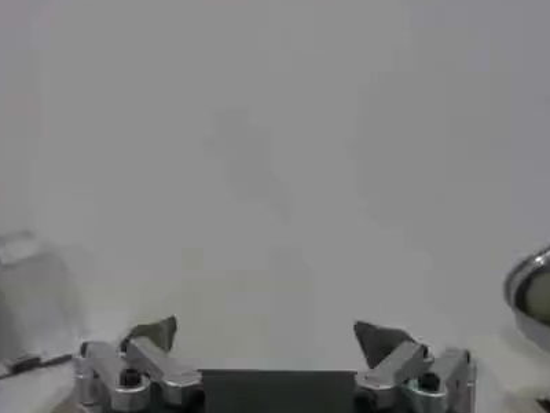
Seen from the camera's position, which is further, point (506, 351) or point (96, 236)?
point (96, 236)

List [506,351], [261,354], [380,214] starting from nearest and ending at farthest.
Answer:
[506,351]
[380,214]
[261,354]

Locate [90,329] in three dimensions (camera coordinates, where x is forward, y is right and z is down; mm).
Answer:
(747, -315, 209)

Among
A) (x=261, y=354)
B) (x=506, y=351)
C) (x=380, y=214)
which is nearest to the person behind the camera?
(x=506, y=351)

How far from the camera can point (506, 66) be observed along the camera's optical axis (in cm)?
61.2

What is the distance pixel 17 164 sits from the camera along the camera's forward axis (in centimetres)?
73.3

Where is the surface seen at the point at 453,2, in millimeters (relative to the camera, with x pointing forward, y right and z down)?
(608, 230, -265)

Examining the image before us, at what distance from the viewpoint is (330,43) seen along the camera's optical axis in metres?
0.643

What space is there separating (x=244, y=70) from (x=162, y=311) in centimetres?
40.1

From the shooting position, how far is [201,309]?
0.722 m

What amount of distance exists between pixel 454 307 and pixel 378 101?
12.40 inches

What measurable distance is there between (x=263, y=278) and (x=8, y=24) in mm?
582

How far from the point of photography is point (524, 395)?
297mm

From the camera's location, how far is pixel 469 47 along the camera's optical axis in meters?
0.616

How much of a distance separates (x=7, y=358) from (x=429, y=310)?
71.7 cm

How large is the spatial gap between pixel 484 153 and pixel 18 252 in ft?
2.292

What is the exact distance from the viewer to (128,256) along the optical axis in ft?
2.384

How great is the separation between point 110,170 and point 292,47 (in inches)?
13.32

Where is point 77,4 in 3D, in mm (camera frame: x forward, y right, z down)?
(692, -309, -315)

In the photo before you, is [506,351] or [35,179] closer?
[506,351]

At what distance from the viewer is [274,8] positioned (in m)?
0.650

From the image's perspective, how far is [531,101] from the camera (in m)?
0.615
